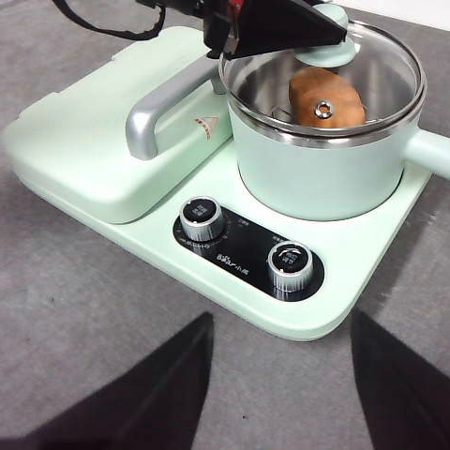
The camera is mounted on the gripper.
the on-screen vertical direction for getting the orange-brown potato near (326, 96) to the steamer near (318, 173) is down
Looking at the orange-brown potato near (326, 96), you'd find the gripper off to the left in this shot.
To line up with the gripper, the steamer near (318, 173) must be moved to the left in this image.
